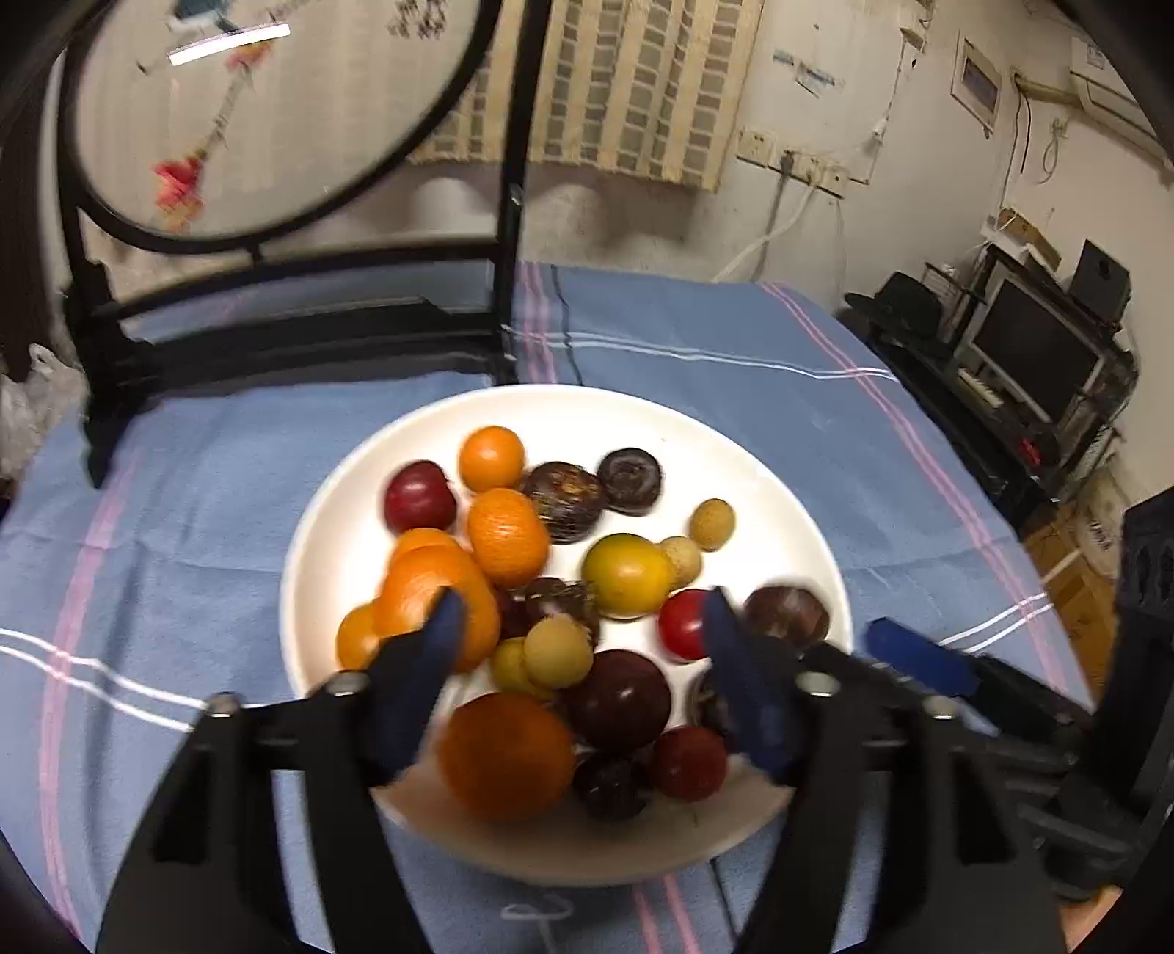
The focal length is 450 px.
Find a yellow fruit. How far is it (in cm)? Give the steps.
Position in the image: (629, 571)
Endpoints: (607, 535), (650, 613)
Span in pixels = sqrt((650 - 607)**2 + (613 - 535)**2) = 89 px
True span ~ 3.7 cm
Distance from the camera = focal length * true span / span in pixels = 450 * 3.7 / 89 = 18.7 cm
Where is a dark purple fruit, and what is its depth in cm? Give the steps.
Position in the image: (629, 475)
Endpoints: (621, 449), (643, 513)
Span in pixels = sqrt((643 - 621)**2 + (513 - 449)**2) = 68 px
True span ~ 3.6 cm
Distance from the camera = focal length * true span / span in pixels = 450 * 3.6 / 68 = 23.8 cm
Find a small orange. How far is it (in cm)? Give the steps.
Position in the image: (491, 459)
Endpoints: (458, 464), (524, 452)
Span in pixels = sqrt((524 - 458)**2 + (464 - 452)**2) = 67 px
True span ~ 3.3 cm
Distance from the camera = focal length * true span / span in pixels = 450 * 3.3 / 67 = 22.2 cm
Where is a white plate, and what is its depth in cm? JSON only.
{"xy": [340, 548], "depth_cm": 18.2}
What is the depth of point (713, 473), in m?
0.255
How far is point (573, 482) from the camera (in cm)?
21.9
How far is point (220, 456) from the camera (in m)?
0.224
